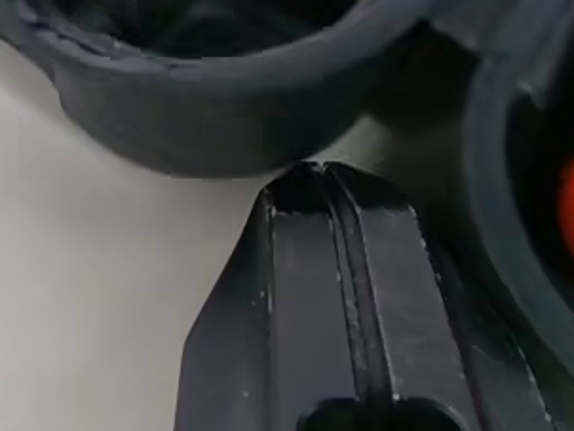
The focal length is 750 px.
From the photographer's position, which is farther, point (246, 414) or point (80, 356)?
point (80, 356)

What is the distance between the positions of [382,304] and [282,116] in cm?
2.0

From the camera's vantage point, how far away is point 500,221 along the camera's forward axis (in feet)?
0.23

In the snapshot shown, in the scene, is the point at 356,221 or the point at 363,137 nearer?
the point at 356,221

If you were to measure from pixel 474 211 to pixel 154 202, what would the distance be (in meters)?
0.04

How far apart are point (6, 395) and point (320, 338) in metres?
0.04

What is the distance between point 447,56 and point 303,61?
0.02m

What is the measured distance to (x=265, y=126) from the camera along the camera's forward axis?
0.07 m

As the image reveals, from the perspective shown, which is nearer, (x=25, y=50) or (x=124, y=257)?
(x=25, y=50)

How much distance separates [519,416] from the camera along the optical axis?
62 mm

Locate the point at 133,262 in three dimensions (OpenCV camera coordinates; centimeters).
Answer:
(-1.9, 0.6, 9.5)

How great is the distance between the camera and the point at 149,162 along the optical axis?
8.4 cm

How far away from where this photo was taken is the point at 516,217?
2.79 inches

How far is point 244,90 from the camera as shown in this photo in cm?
6.7

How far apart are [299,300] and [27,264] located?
0.04 m

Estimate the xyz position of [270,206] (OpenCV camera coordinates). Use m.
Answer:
(-0.002, -0.001, 0.083)

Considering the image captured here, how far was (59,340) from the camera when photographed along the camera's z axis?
0.298ft

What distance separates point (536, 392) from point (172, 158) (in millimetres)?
42

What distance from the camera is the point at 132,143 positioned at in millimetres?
79

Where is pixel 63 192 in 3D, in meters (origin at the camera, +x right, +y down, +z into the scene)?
(-0.029, -0.003, 0.098)

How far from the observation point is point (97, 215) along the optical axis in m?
0.10
